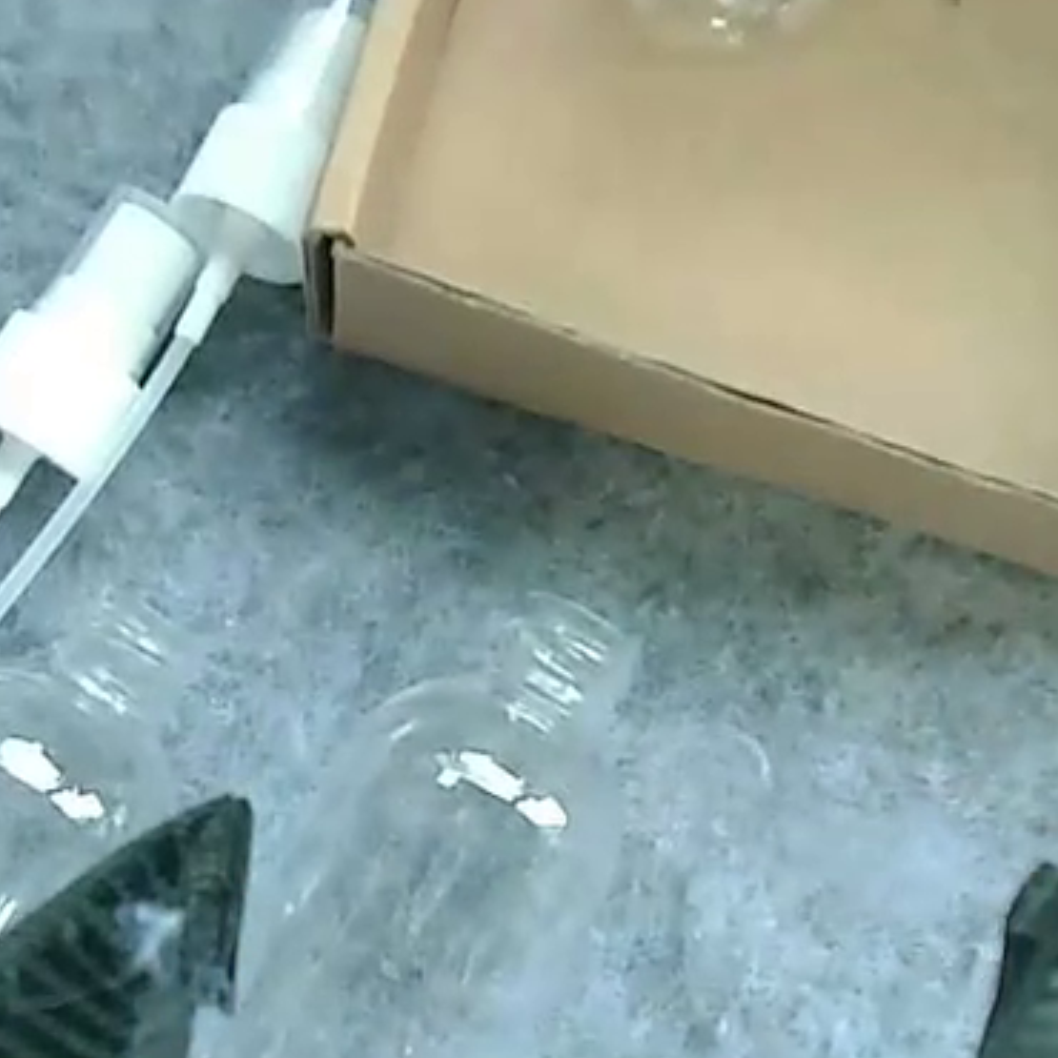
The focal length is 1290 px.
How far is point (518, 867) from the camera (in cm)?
19.7
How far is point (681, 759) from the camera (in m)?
0.20
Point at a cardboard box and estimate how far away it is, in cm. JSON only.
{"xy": [910, 261], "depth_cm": 20.7}
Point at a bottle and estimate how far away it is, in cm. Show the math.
Pixel: (390, 1019)
Edges: (294, 909), (542, 1025)
Span in pixels = √((542 − 294)² + (1025 − 909)²) = 274 px
Physical span ≈ 4.1 cm
Depth = focal length × physical span / span in pixels = 1290 × 4.1 / 274 = 19.3 cm
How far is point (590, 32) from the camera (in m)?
0.21
